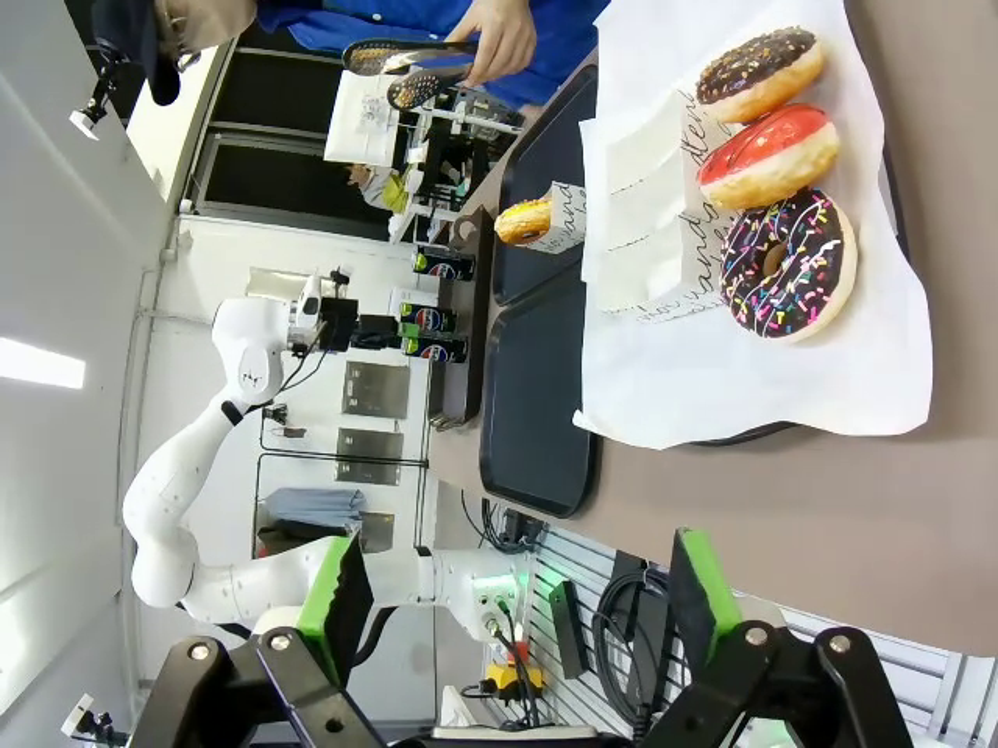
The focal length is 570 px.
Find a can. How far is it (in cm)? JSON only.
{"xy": [428, 318], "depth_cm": 105.6}
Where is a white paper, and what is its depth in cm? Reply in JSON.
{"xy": [694, 377], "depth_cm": 39.2}
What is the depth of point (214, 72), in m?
3.458
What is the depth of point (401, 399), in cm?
419.5
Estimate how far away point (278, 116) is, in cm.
394.7
